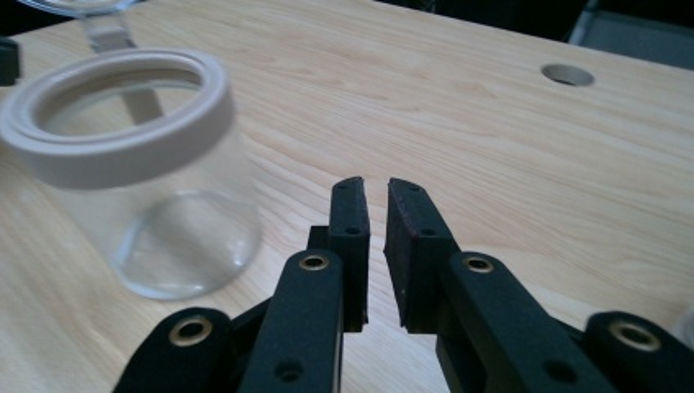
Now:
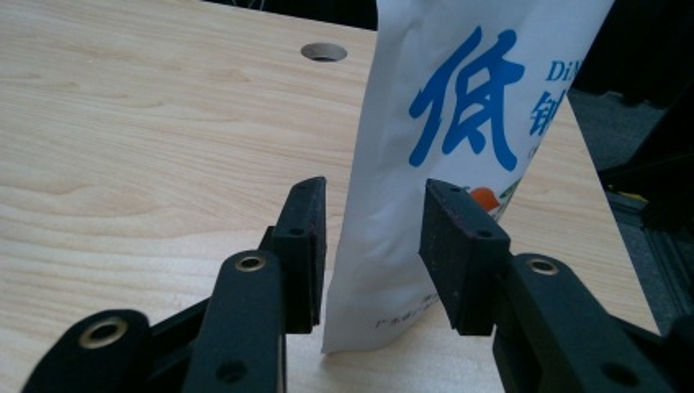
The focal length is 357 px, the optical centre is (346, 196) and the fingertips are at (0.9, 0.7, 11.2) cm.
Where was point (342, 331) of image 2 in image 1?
out of view
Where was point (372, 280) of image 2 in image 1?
out of view
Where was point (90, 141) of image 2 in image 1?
[365, 136]
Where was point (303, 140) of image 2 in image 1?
[569, 167]
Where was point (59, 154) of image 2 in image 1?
[343, 144]
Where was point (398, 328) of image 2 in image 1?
out of view
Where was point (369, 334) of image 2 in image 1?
out of view
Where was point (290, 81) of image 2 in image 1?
[538, 102]
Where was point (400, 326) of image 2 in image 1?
out of view
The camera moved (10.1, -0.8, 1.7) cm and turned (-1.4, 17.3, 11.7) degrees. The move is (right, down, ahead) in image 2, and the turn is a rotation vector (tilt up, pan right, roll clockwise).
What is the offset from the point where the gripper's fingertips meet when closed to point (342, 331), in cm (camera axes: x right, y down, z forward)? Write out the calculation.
Match in image 1: out of view, so can't triangulate
Depth by eye ≈ 14.2 cm
Right of the camera = (x - centre x) * depth / focal length = (342 - 346) * 14.2 / 357 = -0.2 cm
Down from the camera = (y - centre y) * depth / focal length = (331 - 196) * 14.2 / 357 = 5.4 cm
Offset = (right, down, depth) - fingertips = (-0.2, 5.4, 14.2) - (0.9, 0.7, 11.2) = (-1.1, 4.7, 3.0) cm
Would closing now pinch that exact spot? no
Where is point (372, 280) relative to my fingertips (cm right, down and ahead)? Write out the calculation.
Match in image 1: out of view, so can't triangulate
Depth by eye ≈ 12.7 cm
Right of the camera = (x - centre x) * depth / focal length = (372 - 346) * 12.7 / 357 = 0.9 cm
Down from the camera = (y - centre y) * depth / focal length = (280 - 196) * 12.7 / 357 = 3.0 cm
Offset = (right, down, depth) - fingertips = (0.9, 3.0, 12.7) - (0.9, 0.7, 11.2) = (0.0, 2.3, 1.5) cm
Would closing now pinch that exact spot? no
